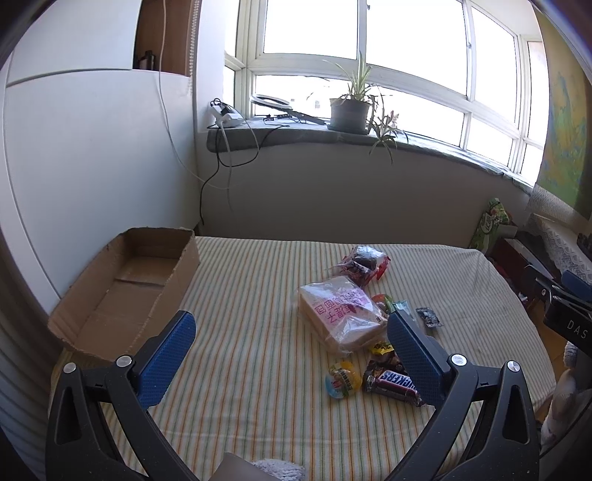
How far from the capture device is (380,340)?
26.1 cm

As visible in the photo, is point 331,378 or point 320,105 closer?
point 331,378

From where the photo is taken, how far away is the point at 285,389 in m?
0.209

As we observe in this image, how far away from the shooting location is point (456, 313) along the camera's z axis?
289 millimetres

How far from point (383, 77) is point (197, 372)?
164.2cm

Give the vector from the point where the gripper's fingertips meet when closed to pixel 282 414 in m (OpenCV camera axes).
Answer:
(-0.008, 0.136, 0.054)

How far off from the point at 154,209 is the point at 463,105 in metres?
1.955

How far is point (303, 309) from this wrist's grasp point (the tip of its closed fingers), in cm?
17.0

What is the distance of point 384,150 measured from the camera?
64.6 cm

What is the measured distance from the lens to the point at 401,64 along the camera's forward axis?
1028mm

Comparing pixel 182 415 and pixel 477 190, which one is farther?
pixel 477 190

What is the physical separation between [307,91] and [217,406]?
1.513m

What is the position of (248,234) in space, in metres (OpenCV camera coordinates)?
(-0.151, -0.041, 0.790)

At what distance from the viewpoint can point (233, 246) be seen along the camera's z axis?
1.405 ft

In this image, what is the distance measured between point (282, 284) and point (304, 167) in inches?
17.80

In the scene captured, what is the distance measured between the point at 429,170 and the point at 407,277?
20.68 inches

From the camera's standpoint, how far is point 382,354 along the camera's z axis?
0.227 m

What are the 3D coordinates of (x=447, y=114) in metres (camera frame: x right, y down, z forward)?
(1.140, -0.957, 1.159)

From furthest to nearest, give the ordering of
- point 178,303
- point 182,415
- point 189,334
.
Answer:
point 178,303, point 182,415, point 189,334

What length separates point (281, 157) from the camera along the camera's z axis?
0.669 m

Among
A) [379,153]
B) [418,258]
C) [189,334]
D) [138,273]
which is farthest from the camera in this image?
[379,153]

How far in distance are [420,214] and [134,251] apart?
2.931 ft

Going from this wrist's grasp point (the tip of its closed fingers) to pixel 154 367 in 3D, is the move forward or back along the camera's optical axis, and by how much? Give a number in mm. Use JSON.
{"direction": "back", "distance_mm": 67}

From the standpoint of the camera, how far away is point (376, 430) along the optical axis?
0.165 meters

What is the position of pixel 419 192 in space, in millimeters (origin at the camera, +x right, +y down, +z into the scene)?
(463, -192, 713)

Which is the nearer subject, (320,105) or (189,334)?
(189,334)

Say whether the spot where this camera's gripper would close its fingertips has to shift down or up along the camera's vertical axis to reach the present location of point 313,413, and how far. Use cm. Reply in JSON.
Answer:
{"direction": "down", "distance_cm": 13.7}
